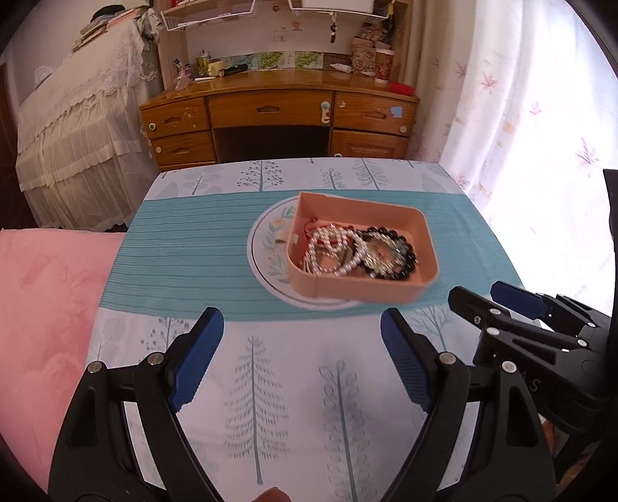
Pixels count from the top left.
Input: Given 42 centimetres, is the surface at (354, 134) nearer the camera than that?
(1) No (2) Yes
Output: 1
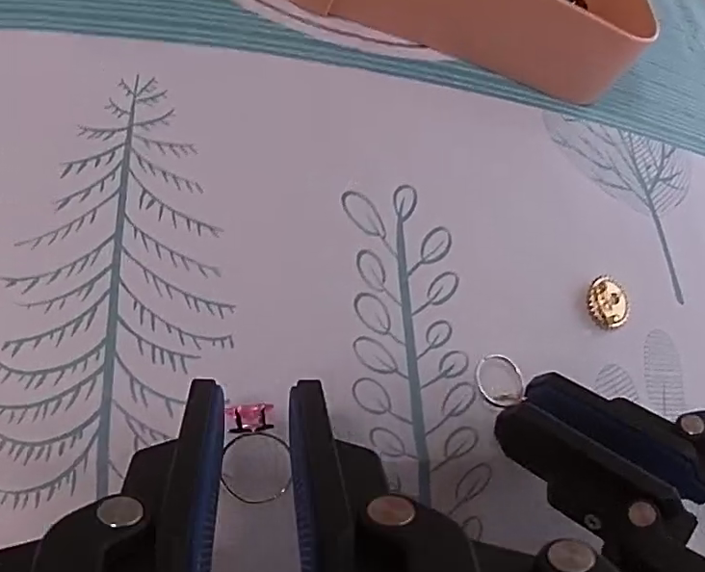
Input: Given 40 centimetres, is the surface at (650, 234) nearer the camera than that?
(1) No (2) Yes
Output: 2
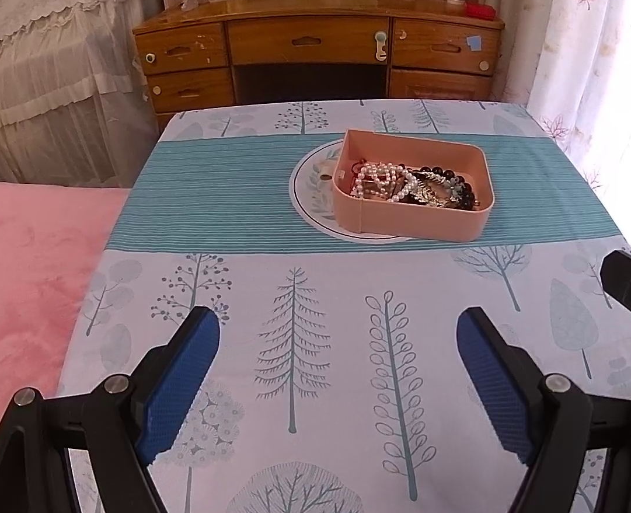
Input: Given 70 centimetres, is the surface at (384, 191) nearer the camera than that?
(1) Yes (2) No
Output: 1
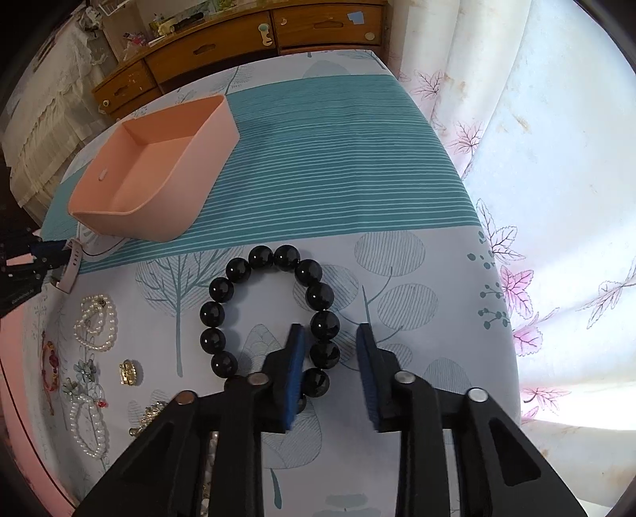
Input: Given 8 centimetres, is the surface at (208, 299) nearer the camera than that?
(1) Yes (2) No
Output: 2
